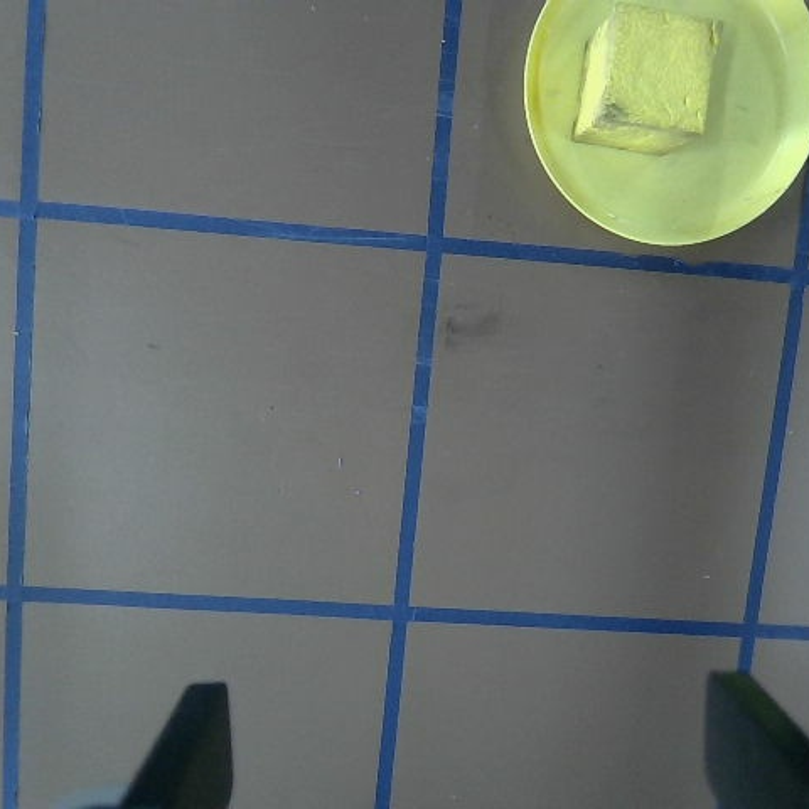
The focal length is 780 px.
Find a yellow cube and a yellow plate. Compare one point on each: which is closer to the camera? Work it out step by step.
Yellow cube: at (648, 59), depth ≈ 41.4 cm
Yellow plate: at (690, 194), depth ≈ 48.5 cm
Compare the depths: 41.4 < 48.5
Closer to the camera: yellow cube
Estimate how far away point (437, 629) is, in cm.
51.1
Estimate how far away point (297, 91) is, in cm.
46.3
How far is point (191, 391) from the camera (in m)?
0.480
